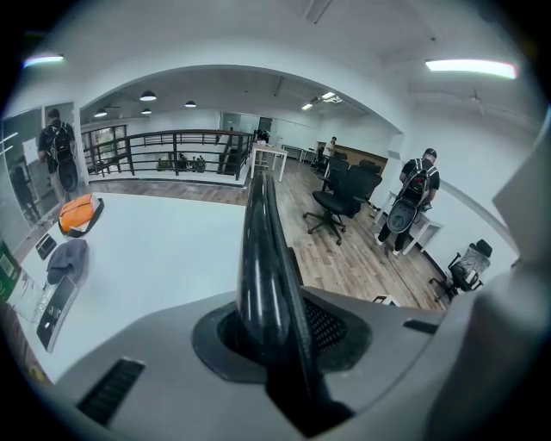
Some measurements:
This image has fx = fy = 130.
Point to any backrest, then give the depth in cm.
(355, 186), 165 cm

